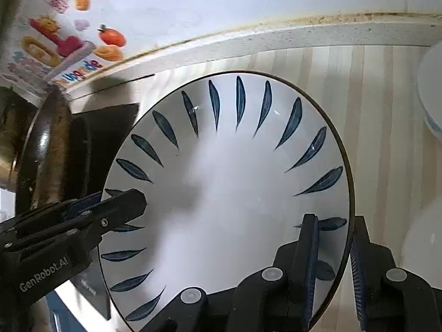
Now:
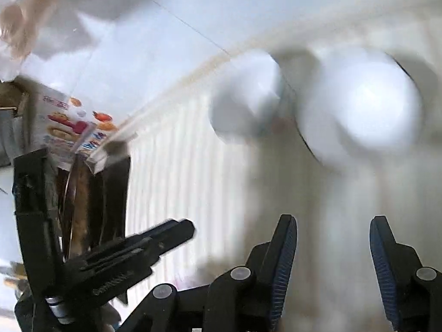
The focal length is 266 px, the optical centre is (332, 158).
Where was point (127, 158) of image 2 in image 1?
[131, 105]
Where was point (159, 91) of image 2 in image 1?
[237, 22]
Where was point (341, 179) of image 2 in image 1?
out of view
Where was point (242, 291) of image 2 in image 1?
on the gripper
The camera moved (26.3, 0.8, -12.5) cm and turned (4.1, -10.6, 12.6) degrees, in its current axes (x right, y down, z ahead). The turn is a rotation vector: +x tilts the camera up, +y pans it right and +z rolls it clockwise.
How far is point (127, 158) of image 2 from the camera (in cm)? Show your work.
In image 1: (131, 105)
Lens distortion: too large to triangulate
Depth ≈ 58.2 cm
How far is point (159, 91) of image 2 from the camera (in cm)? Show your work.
In image 1: (237, 22)
Lens distortion: too large to triangulate
Depth ≈ 46.5 cm
